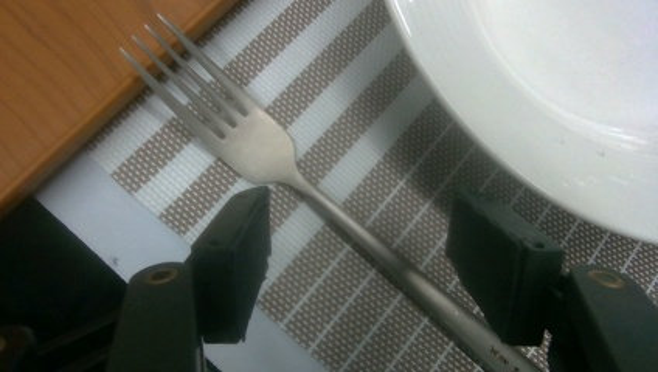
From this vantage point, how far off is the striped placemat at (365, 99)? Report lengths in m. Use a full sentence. From the lens, the striped placemat at (365, 99) is about 0.132 meters away.
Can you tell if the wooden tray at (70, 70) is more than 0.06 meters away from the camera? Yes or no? Yes
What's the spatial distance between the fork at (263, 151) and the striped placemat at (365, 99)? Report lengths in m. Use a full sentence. The actual distance between the fork at (263, 151) and the striped placemat at (365, 99) is close to 0.045 meters.
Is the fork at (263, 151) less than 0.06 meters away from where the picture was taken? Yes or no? No
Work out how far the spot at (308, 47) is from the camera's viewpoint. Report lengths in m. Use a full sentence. The depth of the spot at (308, 47) is 0.132 meters.
